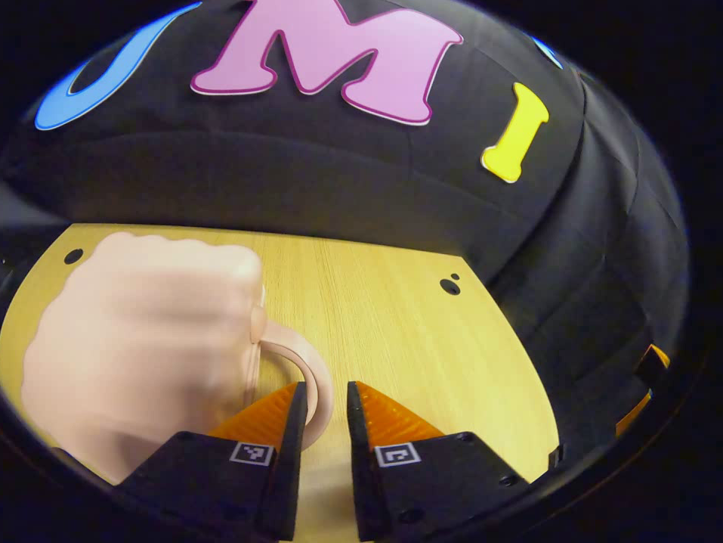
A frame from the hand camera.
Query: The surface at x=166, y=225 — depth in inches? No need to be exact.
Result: 15
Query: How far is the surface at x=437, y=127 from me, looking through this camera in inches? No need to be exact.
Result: 12
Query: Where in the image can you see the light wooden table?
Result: x=405, y=333
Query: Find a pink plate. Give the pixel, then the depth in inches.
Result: pink plate not visible
